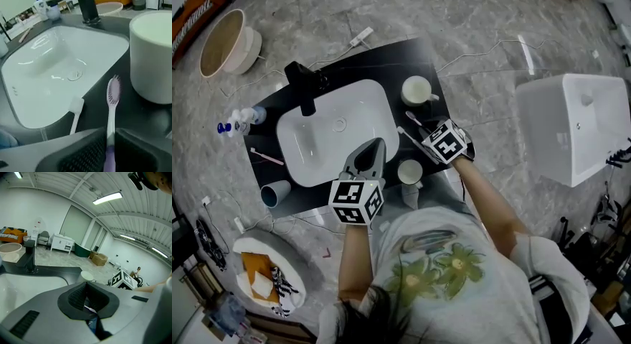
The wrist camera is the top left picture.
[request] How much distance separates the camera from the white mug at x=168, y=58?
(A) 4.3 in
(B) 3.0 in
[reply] B
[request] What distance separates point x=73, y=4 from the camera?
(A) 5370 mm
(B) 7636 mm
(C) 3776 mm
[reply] C
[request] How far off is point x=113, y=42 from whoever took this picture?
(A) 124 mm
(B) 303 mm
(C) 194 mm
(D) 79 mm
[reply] B
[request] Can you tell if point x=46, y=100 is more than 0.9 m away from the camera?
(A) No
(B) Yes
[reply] A
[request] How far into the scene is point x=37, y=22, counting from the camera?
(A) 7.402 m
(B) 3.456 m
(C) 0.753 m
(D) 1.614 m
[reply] B
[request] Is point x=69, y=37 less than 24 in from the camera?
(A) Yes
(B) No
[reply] A
